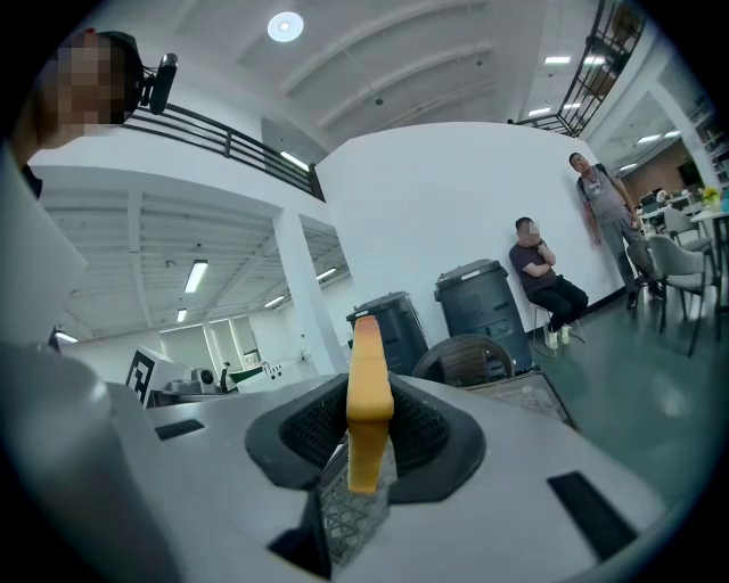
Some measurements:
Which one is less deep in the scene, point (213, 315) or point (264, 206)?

Point (264, 206)

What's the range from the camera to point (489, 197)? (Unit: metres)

1.59 m

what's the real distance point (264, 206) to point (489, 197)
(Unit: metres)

2.50 m

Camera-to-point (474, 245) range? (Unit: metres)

1.73 m

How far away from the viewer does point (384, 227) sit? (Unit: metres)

2.19 m

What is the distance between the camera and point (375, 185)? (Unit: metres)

2.19 m

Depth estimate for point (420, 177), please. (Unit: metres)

1.91 m

